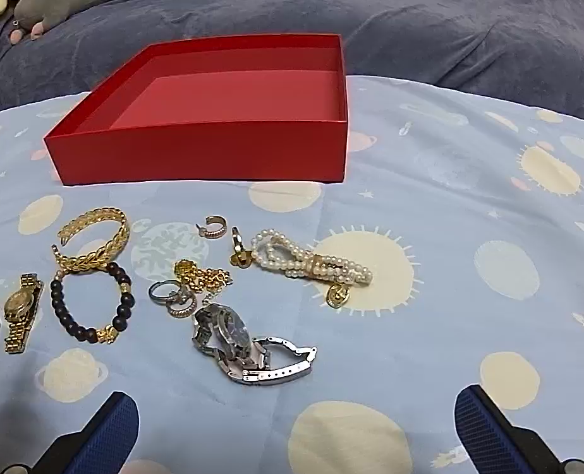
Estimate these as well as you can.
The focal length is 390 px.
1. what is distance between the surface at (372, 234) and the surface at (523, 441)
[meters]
Around 0.179 meters.
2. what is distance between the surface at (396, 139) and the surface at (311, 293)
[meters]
Around 0.180 meters.
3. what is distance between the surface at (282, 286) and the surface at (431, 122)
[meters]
Around 0.232 meters.
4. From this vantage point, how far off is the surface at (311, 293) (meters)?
Around 0.211 meters.
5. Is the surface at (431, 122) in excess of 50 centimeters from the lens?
No.
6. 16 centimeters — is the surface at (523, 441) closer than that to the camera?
Yes.
